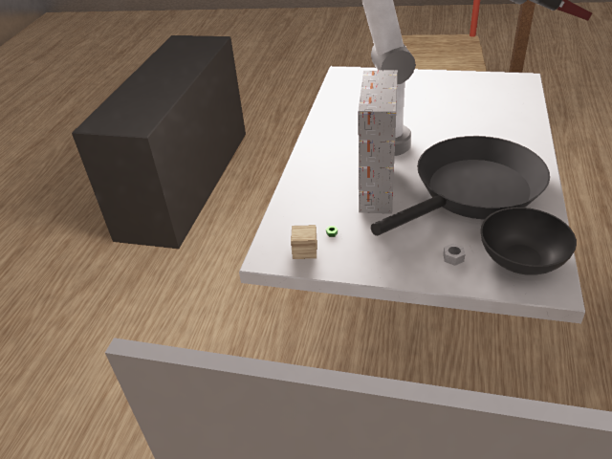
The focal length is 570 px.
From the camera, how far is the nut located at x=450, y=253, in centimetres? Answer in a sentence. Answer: Relative to the camera, the nut located at x=450, y=253 sits at a depth of 93.5 centimeters.
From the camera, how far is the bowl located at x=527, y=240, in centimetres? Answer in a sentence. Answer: Relative to the camera, the bowl located at x=527, y=240 sits at a depth of 96.3 centimeters.
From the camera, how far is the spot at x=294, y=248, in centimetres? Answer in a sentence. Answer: Relative to the camera, the spot at x=294, y=248 sits at a depth of 95.7 centimeters.
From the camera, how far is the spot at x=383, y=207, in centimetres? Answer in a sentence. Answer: Relative to the camera, the spot at x=383, y=207 sits at a depth of 104.5 centimeters.
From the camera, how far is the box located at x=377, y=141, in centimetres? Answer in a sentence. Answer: Relative to the camera, the box located at x=377, y=141 sits at a depth of 95.5 centimeters.
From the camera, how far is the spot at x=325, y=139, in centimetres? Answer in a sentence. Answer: Relative to the camera, the spot at x=325, y=139 sits at a depth of 127.0 centimeters.
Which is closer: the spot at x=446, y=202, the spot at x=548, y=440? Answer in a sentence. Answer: Depth-wise, of the spot at x=446, y=202 and the spot at x=548, y=440, the nearer is the spot at x=548, y=440.
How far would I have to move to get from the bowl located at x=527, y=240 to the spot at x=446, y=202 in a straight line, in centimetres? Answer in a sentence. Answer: The direct distance between the bowl located at x=527, y=240 and the spot at x=446, y=202 works out to 15.1 centimeters.
